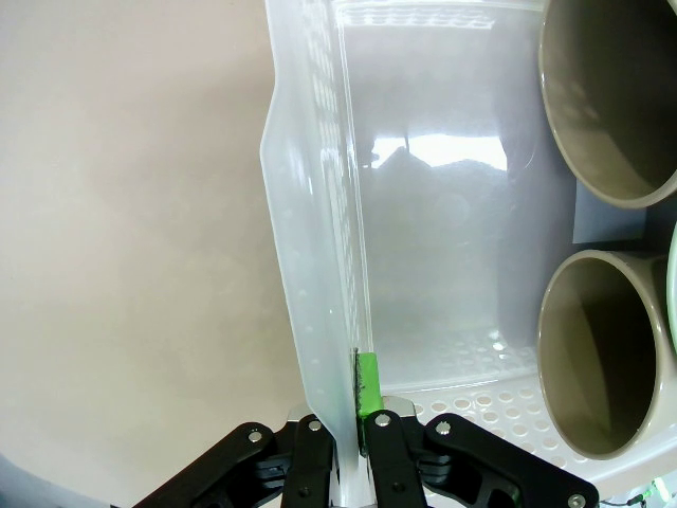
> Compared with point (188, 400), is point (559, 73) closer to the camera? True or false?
True.
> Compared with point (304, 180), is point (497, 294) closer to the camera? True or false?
False.
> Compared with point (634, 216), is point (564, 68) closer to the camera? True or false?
True.
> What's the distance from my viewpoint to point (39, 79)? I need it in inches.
5.6
